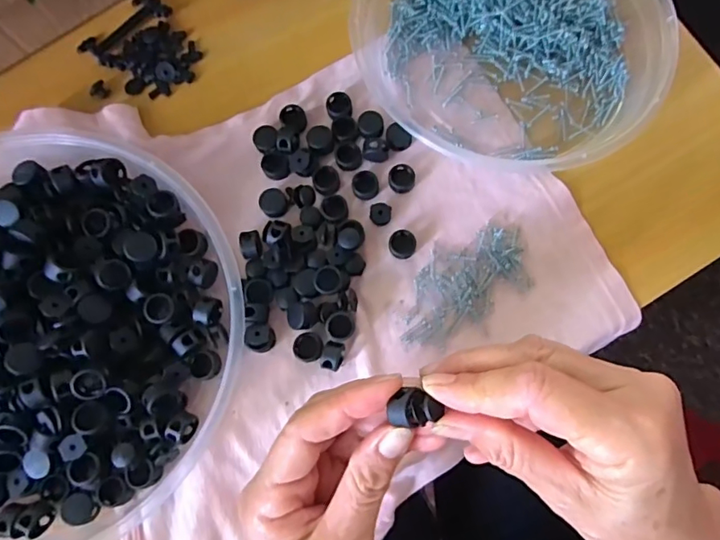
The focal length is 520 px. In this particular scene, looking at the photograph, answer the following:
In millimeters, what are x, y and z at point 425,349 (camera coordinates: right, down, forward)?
(41, 48, 312)

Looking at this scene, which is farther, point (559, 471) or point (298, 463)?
point (298, 463)

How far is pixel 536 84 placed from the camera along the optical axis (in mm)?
342

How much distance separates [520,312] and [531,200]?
74mm

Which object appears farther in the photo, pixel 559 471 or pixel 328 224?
pixel 328 224

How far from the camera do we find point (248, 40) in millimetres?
374

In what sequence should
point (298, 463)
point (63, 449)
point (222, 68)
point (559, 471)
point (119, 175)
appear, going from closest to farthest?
point (559, 471) < point (298, 463) < point (63, 449) < point (119, 175) < point (222, 68)

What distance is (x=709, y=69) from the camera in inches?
13.60

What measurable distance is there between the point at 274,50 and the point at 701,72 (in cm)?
30.4

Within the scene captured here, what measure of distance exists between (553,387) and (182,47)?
33.6cm

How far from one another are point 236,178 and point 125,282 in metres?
0.093

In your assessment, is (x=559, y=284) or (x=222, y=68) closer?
(x=559, y=284)

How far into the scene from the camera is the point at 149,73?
365mm

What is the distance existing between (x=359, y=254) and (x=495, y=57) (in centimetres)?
16.7

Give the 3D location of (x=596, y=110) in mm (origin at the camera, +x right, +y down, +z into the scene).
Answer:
(163, -109, 338)

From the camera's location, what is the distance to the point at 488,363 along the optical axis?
0.208 metres

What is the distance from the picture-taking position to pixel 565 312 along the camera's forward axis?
31.0 cm

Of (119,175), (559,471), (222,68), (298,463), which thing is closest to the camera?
(559,471)

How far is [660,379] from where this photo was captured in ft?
0.621

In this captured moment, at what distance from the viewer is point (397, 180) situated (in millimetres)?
333

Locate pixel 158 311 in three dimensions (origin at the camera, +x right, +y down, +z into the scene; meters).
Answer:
(-0.113, 0.023, 0.308)

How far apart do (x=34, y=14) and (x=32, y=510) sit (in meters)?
0.298

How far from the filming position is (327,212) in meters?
0.332
